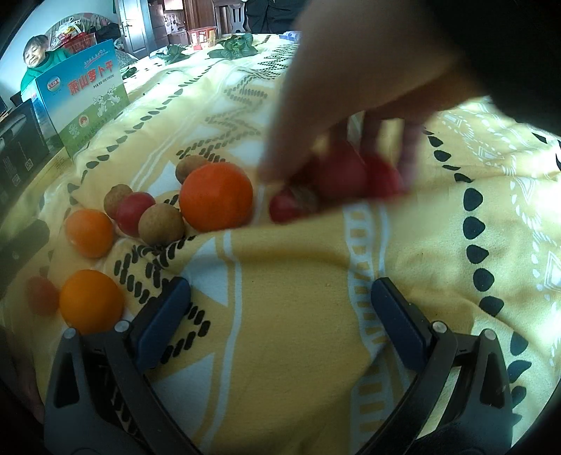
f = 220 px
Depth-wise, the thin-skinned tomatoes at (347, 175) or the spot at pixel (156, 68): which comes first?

I'd say the thin-skinned tomatoes at (347, 175).

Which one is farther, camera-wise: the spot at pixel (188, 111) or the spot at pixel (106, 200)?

The spot at pixel (188, 111), it's more distant.

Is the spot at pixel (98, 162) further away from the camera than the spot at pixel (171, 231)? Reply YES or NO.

YES.

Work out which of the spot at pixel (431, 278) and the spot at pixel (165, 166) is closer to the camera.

Going with the spot at pixel (431, 278).

